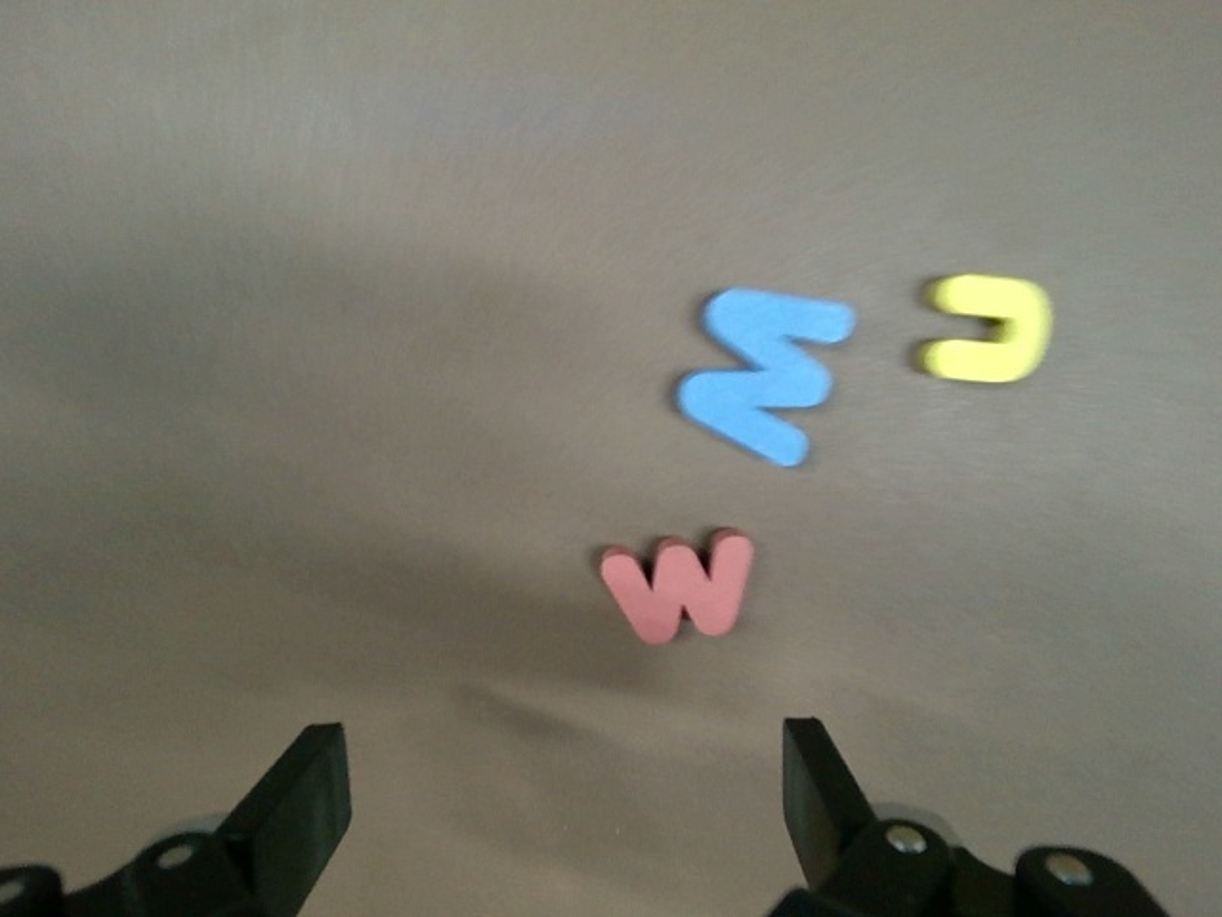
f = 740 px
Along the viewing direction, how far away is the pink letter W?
0.177 meters.
